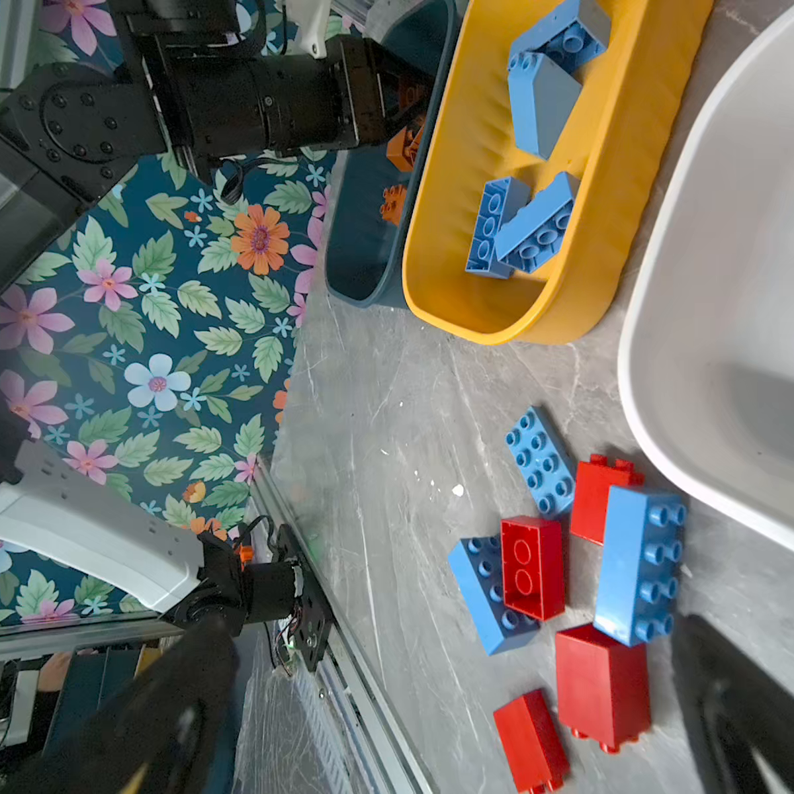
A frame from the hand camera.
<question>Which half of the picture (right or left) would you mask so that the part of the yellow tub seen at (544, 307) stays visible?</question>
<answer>left</answer>
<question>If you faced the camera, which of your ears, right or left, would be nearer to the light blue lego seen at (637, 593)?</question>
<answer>left</answer>
